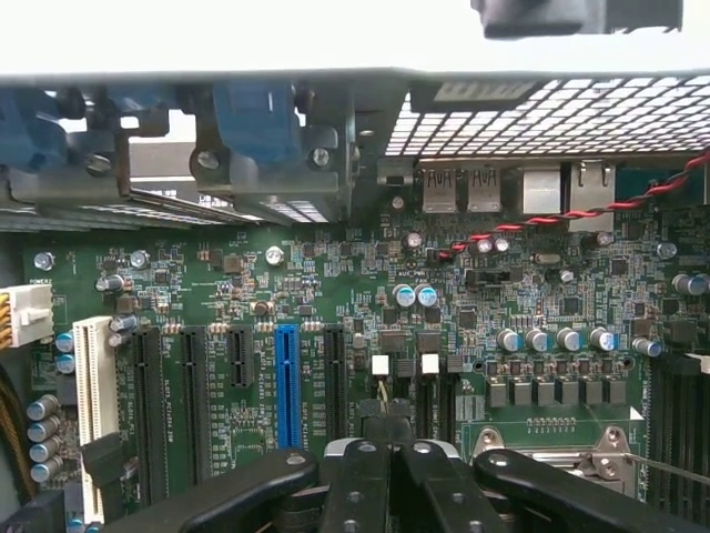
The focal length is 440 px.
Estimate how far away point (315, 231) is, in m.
0.190
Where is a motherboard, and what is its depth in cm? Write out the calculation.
Position in the image: (255, 335)
Edges: (33, 366), (694, 338)
Apparent span = sqrt((694 - 33)**2 + (366 - 338)**2) = 662 px
True span ~ 29.2 cm
Depth = focal length * true span / apparent span = 440 * 29.2 / 662 = 19.4 cm
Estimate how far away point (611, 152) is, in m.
0.152
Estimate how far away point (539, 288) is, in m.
0.191
